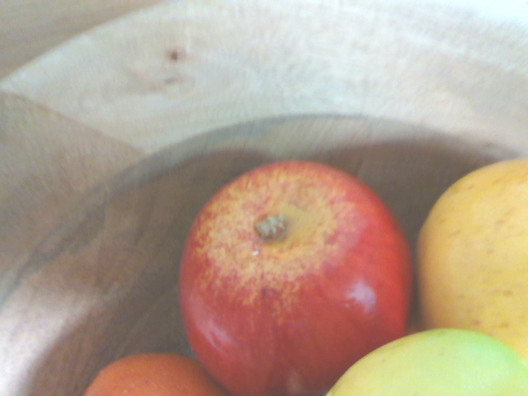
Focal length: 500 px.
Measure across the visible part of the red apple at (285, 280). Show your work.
Physical size ≈ 7.5 cm
Edge pixels: (192, 347), (387, 208)
Size in the image = √((387 - 192)² + (347 - 208)²) = 239 px
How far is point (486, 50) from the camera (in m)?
0.152
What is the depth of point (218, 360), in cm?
14.8
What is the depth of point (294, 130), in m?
0.177
